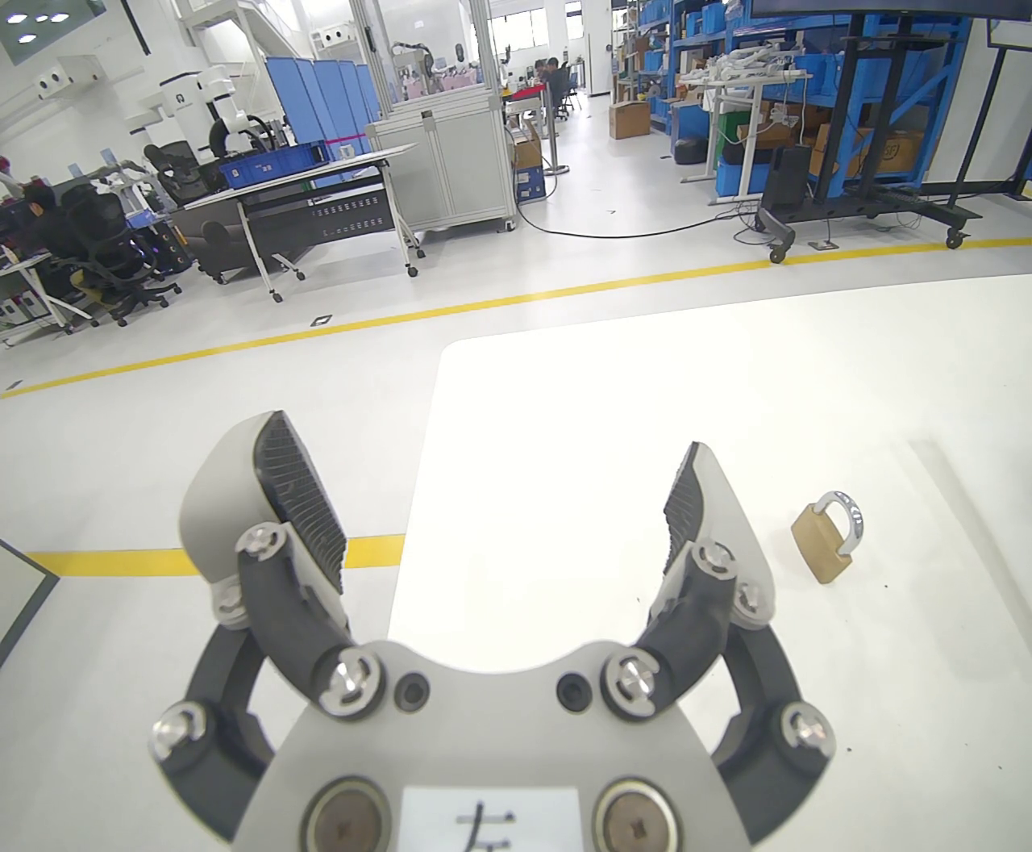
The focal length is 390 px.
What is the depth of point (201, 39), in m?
5.010
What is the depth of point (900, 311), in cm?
43.3
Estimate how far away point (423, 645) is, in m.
0.272
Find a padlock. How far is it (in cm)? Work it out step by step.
Pixel: (826, 544)
Opposite edges: (812, 503), (850, 563)
Size in pixels = √((850 - 812)² + (563 - 503)²) = 71 px
True size ≈ 4.2 cm
Distance = focal length · true size / size in pixels = 390 · 4.2 / 71 = 23.1 cm
